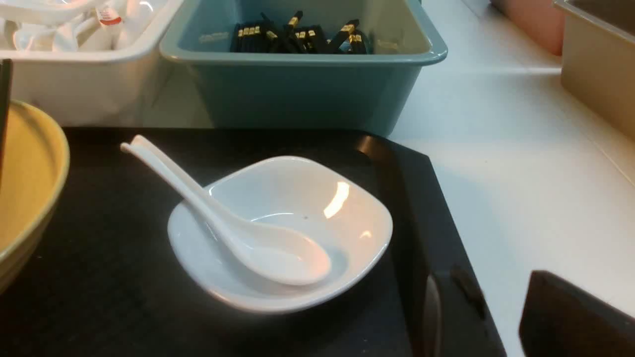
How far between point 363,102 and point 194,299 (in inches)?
8.22

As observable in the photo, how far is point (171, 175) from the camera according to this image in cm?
28.7

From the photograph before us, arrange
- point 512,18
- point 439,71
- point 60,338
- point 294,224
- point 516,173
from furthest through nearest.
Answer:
point 512,18
point 439,71
point 516,173
point 294,224
point 60,338

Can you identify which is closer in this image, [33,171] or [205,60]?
[33,171]

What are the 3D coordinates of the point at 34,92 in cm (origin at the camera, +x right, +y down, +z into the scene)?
(-23.4, -7.6, 36.2)

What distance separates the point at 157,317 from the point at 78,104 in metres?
0.216

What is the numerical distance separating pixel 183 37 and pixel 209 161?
0.108m

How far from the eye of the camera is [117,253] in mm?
295

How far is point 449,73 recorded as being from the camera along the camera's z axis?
53.0cm

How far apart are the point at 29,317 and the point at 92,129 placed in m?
0.195

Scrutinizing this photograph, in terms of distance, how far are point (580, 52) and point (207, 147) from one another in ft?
1.223

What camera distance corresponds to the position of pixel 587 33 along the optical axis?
42.7 centimetres

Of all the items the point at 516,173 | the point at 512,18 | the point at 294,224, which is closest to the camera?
the point at 294,224

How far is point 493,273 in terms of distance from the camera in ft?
0.942

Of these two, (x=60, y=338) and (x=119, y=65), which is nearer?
(x=60, y=338)

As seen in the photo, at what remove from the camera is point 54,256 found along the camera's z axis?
0.957 feet

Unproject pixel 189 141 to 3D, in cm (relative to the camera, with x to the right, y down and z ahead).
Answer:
(-11.9, -3.9, 39.0)

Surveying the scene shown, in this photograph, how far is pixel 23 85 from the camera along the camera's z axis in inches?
13.95

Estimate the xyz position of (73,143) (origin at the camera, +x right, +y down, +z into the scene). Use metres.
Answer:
(-0.220, -0.038, 0.393)

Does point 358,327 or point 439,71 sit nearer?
point 358,327

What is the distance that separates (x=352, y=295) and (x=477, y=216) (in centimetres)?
12.1

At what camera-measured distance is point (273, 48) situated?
51.6cm

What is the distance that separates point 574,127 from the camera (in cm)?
43.3
